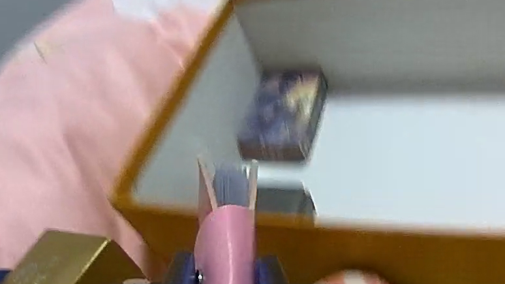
### I'd like to know the width of the small dark card box at (281, 123). I need it in meters. Format: JSON
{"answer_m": 0.062}

### What depth does the camera see the small dark card box at (281, 123) at in meters? Format: JSON
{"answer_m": 0.399}

### Find the distance between the small dark card box at (281, 123) and the orange box at (477, 166). I need it in meters. Format: JSON
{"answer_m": 0.161}

